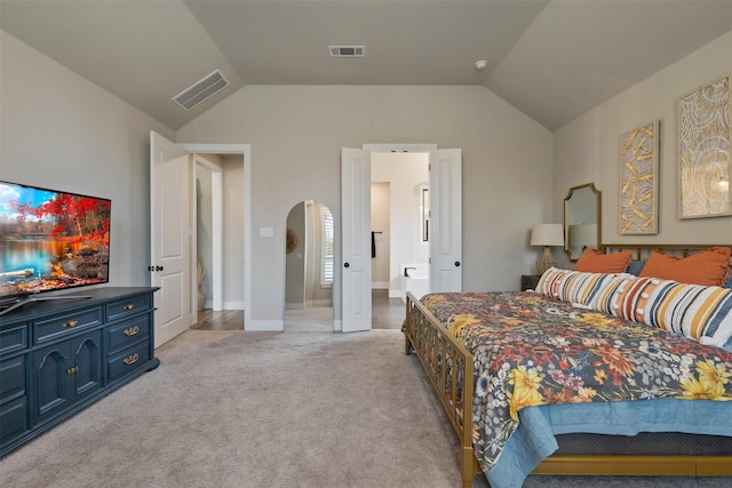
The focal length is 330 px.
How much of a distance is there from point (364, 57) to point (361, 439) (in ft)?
12.0

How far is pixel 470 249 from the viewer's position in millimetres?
4398

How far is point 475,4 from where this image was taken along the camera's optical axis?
9.34ft

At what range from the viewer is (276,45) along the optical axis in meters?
3.44

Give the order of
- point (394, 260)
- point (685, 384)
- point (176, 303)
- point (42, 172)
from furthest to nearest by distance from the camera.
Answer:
point (394, 260) > point (176, 303) > point (42, 172) > point (685, 384)

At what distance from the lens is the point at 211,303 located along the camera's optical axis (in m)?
5.63

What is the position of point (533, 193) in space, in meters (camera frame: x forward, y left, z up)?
(4.43, -2.25, 0.68)

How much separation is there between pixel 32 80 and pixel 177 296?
2412mm

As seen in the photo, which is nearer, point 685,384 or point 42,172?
point 685,384

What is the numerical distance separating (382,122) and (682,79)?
2918mm

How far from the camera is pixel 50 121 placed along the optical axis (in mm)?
2576

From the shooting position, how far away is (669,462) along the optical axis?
151cm

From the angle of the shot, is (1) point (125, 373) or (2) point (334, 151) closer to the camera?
(1) point (125, 373)

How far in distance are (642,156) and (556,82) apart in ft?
3.85

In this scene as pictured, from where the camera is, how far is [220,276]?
18.0ft

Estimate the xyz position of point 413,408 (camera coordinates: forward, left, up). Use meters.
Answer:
(2.28, -0.33, -1.14)

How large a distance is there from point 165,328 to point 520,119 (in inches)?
202

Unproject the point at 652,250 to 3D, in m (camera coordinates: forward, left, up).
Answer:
(2.91, -2.52, -0.06)

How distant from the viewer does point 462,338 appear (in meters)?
1.91

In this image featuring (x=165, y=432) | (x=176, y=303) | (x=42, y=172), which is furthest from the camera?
(x=176, y=303)

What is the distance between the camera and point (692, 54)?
2531mm

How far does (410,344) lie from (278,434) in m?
1.66

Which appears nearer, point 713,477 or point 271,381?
point 713,477
